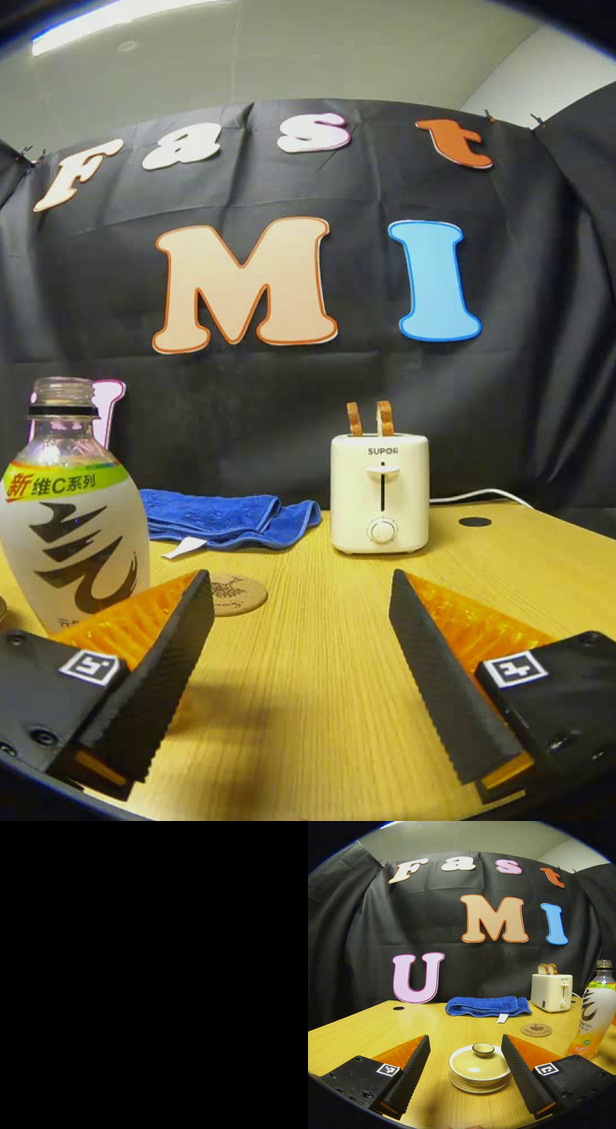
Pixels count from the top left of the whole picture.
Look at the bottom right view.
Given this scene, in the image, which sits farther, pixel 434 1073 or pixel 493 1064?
pixel 434 1073

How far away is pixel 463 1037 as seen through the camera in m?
0.300

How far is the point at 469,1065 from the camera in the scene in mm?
117

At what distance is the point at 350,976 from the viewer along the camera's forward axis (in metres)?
0.570

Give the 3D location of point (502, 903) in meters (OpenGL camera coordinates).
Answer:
(0.210, 0.429, -0.607)

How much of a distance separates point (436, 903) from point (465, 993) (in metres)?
0.592

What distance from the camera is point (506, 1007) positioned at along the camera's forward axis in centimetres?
49.3

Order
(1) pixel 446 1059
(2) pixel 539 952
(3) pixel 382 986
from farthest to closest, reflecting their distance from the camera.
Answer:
(3) pixel 382 986 > (2) pixel 539 952 > (1) pixel 446 1059

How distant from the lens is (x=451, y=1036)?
310 millimetres

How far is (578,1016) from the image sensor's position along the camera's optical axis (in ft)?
1.060

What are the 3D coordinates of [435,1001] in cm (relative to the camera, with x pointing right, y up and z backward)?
(-13.7, -15.2, -67.8)

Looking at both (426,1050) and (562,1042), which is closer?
(426,1050)

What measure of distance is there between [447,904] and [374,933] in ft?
1.554

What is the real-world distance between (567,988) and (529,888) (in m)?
0.675

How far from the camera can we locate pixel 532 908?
58.7cm

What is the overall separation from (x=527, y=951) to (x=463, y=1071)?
641 millimetres

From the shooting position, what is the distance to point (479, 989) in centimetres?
68.2
